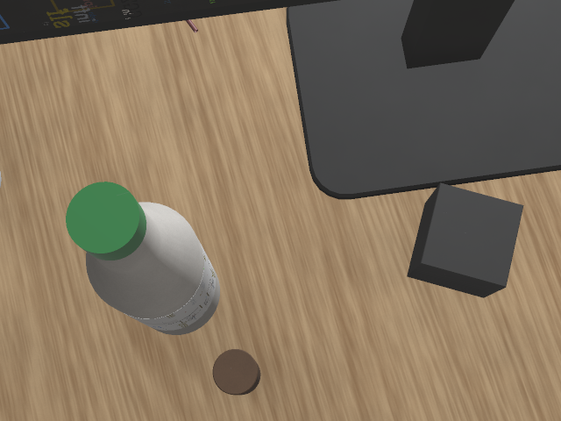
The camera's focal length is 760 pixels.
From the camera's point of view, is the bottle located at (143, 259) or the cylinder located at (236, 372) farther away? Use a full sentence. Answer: Of the two, the cylinder located at (236, 372) and the bottle located at (143, 259), the farther is the cylinder.
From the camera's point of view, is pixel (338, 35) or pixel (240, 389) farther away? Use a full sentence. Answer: Of the two, pixel (240, 389) and pixel (338, 35), the farther is pixel (338, 35).
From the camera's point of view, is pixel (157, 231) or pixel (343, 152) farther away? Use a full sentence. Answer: Of the two, pixel (343, 152) and pixel (157, 231), the farther is pixel (343, 152).
